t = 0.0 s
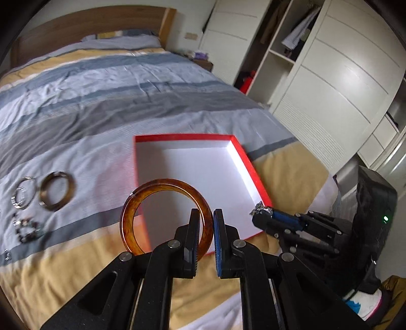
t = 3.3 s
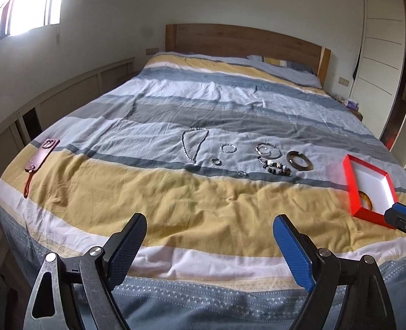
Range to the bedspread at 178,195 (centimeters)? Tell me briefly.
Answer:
The depth is 31.6 centimetres.
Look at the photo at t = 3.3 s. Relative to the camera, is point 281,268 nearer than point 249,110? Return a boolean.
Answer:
true
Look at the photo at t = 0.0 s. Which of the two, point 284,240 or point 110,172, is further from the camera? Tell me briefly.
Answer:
Probably point 110,172.
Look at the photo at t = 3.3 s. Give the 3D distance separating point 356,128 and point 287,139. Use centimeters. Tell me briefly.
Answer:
roughly 66.4 centimetres
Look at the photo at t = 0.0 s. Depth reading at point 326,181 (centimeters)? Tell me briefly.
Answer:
Depth: 41.8 centimetres.
